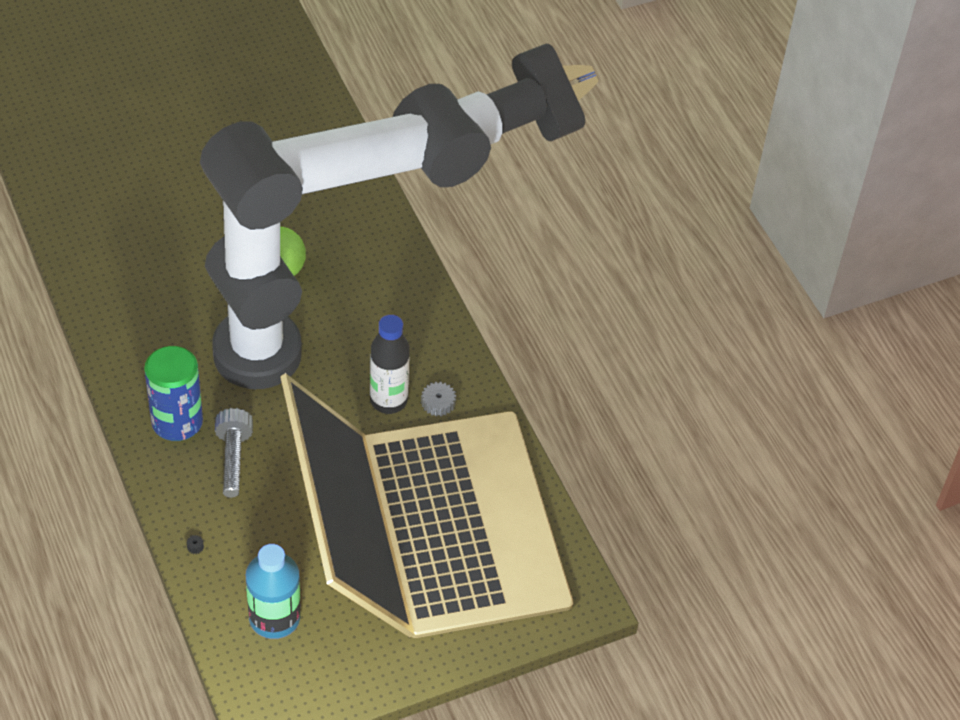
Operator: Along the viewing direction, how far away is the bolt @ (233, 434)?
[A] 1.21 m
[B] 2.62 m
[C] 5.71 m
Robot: B
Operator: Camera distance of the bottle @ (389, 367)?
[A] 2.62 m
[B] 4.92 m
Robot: A
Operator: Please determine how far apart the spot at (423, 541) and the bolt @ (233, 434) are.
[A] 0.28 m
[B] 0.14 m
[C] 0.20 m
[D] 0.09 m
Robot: A
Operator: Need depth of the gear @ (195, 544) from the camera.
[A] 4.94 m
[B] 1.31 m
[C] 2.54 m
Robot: C
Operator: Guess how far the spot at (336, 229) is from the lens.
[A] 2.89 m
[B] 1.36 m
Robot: A
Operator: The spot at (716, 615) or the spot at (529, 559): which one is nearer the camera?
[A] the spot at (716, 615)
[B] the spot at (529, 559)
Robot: B
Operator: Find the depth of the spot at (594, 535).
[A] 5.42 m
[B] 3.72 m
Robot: B
